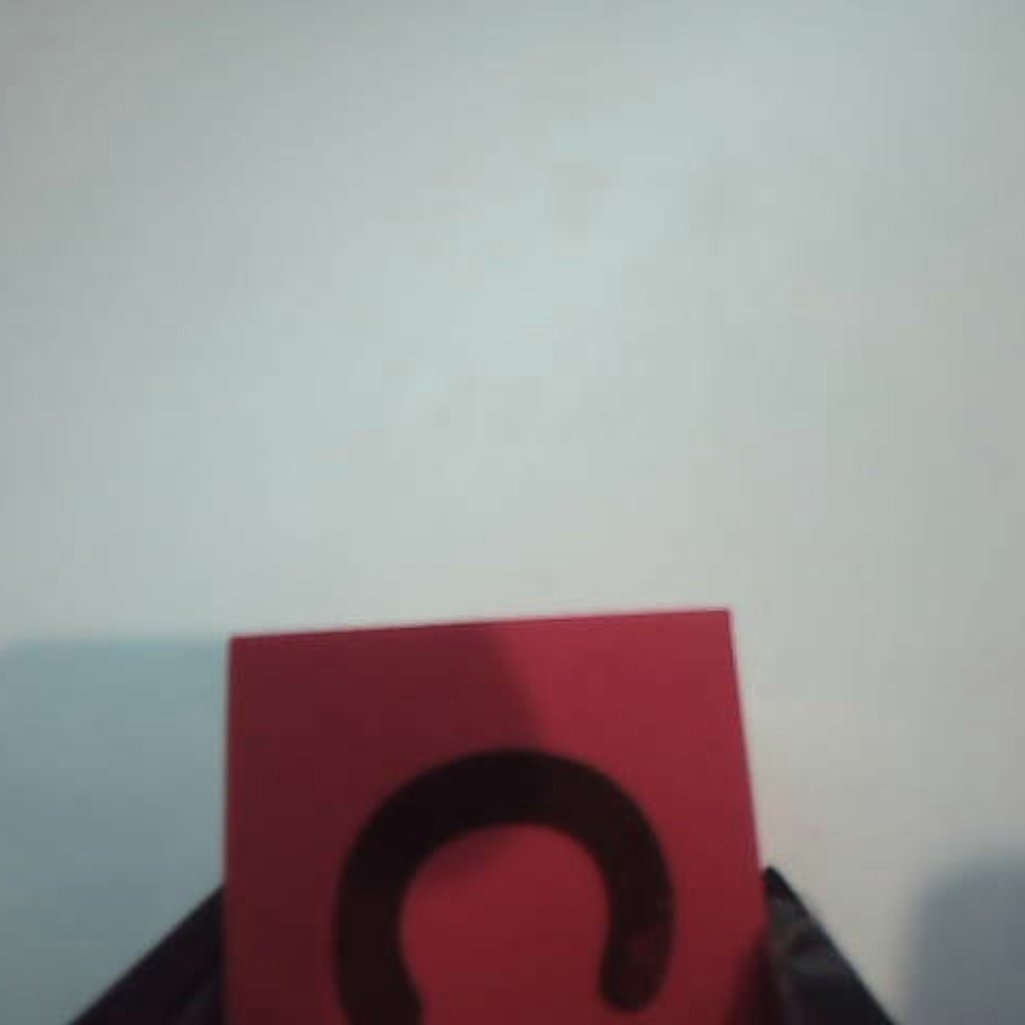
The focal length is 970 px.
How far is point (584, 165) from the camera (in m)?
0.211
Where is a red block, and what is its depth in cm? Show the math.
Location: (490, 821)
Edges: (229, 817), (750, 817)
Size in pixels = 750 - 229 = 521 px
Actual size ~ 4.8 cm
Distance = focal length * actual size / size in pixels = 970 * 4.8 / 521 = 8.9 cm
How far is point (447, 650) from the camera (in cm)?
9.4
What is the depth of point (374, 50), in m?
0.210
